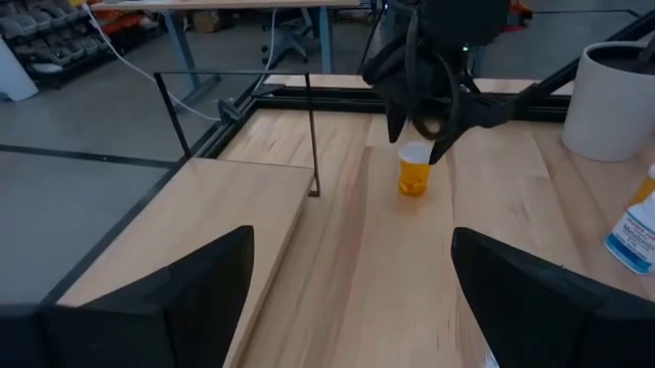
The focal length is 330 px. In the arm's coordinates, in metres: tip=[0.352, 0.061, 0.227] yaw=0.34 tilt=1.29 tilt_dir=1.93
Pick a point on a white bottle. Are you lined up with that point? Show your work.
White bottle: at (630, 238)
Going straight down, the gripper lands: below the image
Offset right in the image: about 0.292 m
Offset up in the image: about 0.172 m
Image right, in the arm's axes = (cos(yaw), sin(yaw)) = (cos(0.34), sin(0.34)) = (0.943, 0.333)
Image up, in the arm's axes = (-sin(yaw), cos(yaw)) = (-0.333, 0.943)
Move = offset right * image right + offset up * image up = 0.292 * (0.943, 0.333) + 0.172 * (-0.333, 0.943) = (0.218, 0.259) m
Goal = tip + move = (0.352, 0.061) + (0.218, 0.259) = (0.570, 0.320) m
Distance to move = sqrt(0.218^2 + 0.259^2) = 0.339 m
Lined up (within 0.02 m)? 0.339 >= 0.02, so no
